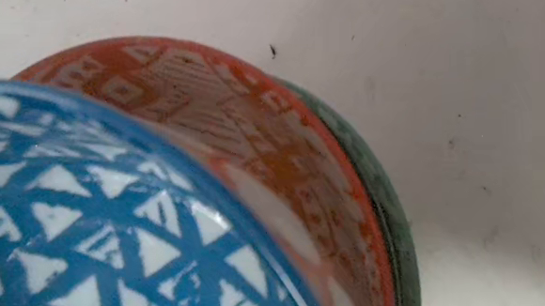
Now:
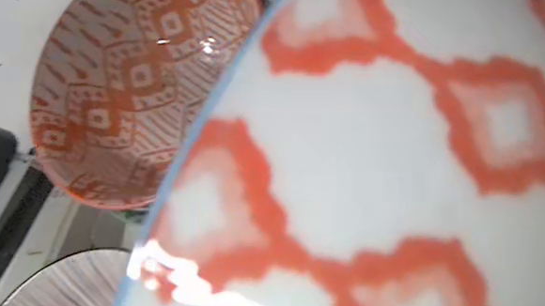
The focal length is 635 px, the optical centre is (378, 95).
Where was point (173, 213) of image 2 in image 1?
moved
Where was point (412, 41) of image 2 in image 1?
moved
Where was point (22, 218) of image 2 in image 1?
out of view
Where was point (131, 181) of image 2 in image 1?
out of view
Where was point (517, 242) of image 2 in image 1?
moved
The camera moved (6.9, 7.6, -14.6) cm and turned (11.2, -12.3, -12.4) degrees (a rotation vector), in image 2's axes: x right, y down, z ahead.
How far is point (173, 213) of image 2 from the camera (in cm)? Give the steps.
Same point in image 1: it moved, so can't triangulate
Depth ≈ 6.1 cm
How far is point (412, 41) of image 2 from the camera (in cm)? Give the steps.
Same point in image 1: it moved, so can't triangulate
Depth ≈ 6.7 cm
